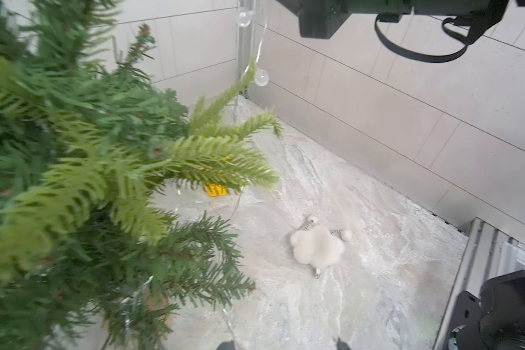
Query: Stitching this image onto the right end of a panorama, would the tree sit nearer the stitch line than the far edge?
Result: yes
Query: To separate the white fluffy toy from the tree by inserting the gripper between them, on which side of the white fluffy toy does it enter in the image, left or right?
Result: left
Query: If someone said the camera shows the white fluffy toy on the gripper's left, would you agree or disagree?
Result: disagree
